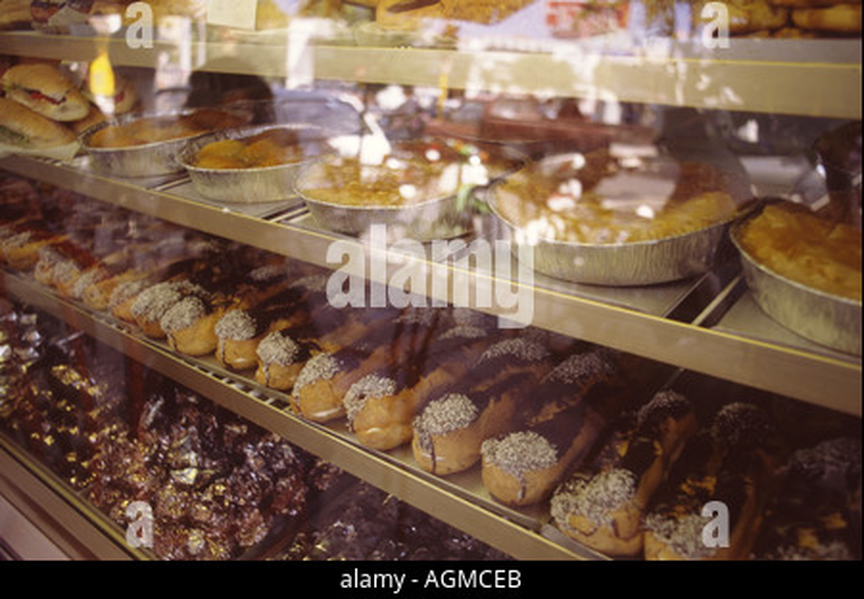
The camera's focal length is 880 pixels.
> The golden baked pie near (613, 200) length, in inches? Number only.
8
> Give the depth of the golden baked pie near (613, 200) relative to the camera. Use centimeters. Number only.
76
